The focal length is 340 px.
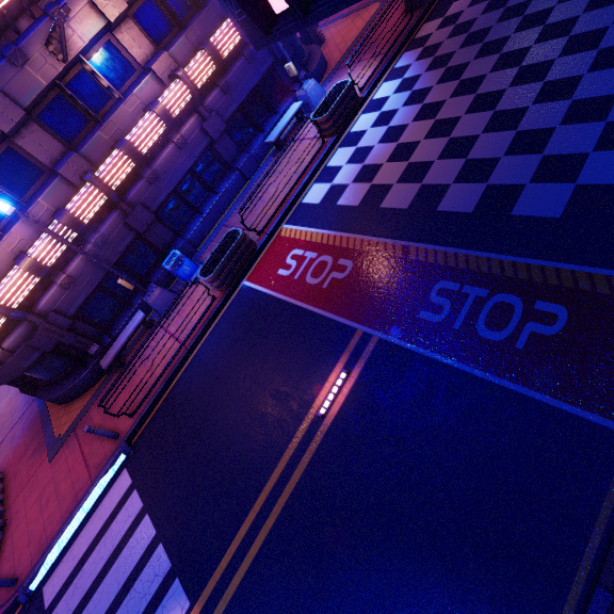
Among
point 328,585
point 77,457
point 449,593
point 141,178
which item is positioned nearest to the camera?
point 449,593

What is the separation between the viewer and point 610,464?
479 centimetres

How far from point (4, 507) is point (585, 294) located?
19.5 meters

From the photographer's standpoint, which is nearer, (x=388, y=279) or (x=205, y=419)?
(x=388, y=279)

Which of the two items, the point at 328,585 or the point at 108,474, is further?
the point at 108,474

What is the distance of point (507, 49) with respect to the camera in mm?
10678

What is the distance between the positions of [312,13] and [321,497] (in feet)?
24.4

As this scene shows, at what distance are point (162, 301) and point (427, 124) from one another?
11397 millimetres

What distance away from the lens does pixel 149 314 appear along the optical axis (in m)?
14.6

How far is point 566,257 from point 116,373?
1483 centimetres

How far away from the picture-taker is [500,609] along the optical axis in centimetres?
468

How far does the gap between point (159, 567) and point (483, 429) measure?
26.1ft

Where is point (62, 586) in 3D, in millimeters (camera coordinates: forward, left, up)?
(9542, 6769, -7745)

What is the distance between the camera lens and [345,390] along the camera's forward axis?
7.72 meters

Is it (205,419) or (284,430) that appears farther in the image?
(205,419)

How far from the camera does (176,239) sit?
587 inches

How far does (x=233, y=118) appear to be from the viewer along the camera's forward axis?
1558cm

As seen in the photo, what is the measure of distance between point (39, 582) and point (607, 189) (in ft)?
57.7

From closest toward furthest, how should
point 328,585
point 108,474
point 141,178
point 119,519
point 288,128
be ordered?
1. point 328,585
2. point 119,519
3. point 108,474
4. point 141,178
5. point 288,128

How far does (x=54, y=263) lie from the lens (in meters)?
11.9

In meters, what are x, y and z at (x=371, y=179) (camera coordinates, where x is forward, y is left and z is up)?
(11.16, -2.12, 4.19)

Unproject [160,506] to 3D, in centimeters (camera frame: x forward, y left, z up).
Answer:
(903, 385, -525)

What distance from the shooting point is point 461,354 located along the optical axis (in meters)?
6.70
